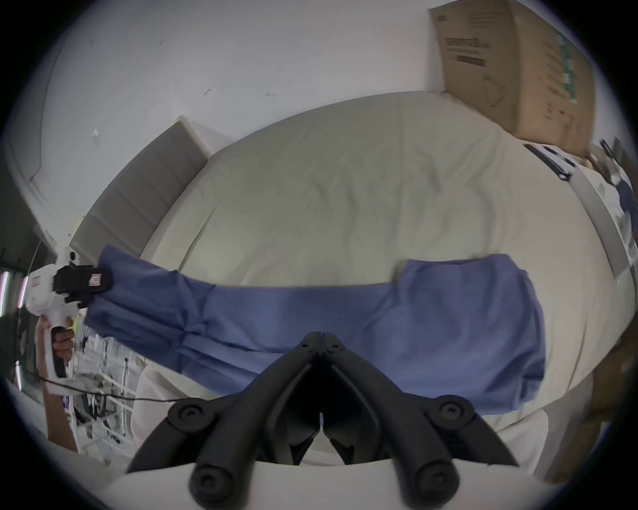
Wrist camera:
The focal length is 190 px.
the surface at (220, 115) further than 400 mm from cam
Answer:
Yes
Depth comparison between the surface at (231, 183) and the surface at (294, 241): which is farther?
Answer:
Probably the surface at (231, 183).
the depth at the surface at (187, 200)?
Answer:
Around 678 mm.
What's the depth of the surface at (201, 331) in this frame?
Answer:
Its depth is about 236 mm.
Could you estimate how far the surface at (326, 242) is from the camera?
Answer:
Around 283 mm.
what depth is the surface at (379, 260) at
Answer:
It's about 237 mm away.
